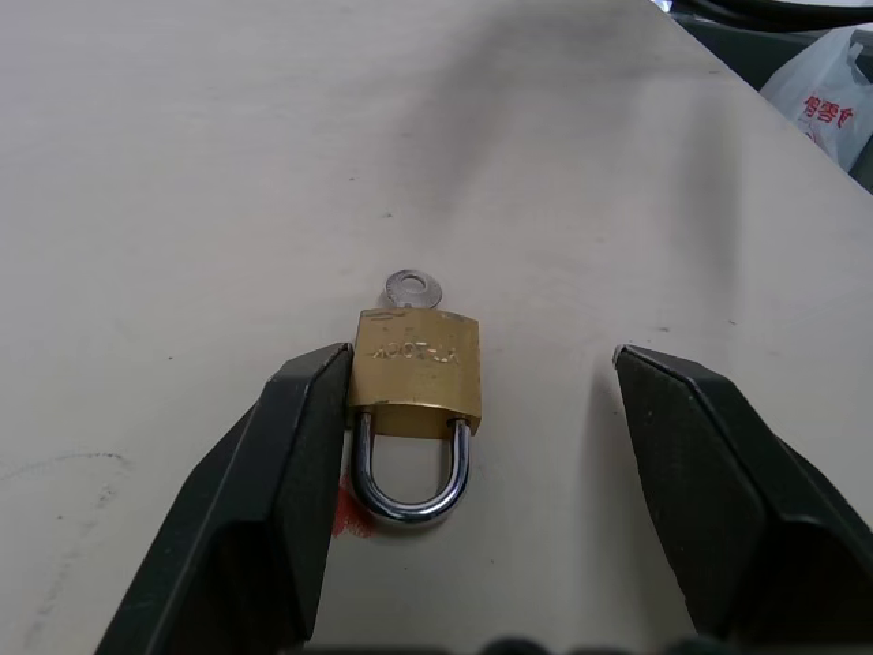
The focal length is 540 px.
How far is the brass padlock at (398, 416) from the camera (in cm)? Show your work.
Actual span ~ 2.2 cm
Edge pixels: (352, 416), (480, 416)
Span in pixels = 480 - 352 = 128 px
Distance from the camera = focal length * actual span / span in pixels = 540 * 2.2 / 128 = 9.3 cm
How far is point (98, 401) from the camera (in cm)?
9.1
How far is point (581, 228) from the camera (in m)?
0.127
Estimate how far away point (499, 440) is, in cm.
9.3
